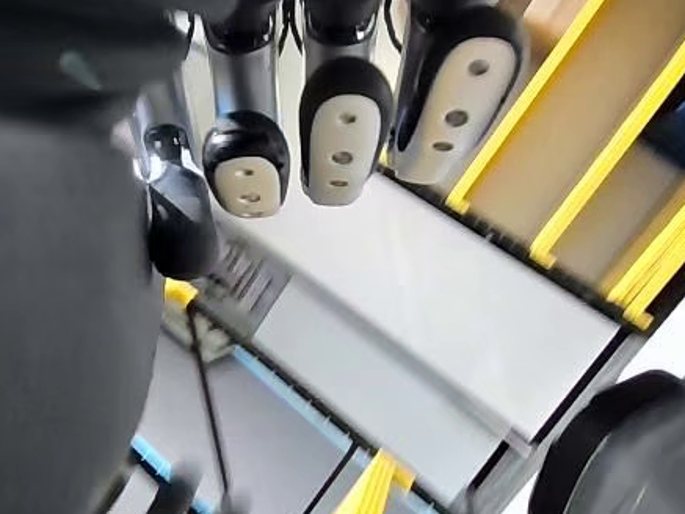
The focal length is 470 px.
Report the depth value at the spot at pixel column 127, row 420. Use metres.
0.085 m
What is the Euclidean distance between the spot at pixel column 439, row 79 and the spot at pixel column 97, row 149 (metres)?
0.058 m
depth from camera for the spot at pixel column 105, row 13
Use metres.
0.045 m
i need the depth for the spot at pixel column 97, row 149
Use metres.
0.061 m
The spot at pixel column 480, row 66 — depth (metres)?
0.084 m
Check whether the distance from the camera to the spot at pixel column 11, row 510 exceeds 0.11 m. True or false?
false
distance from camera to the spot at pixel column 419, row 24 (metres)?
0.080 m
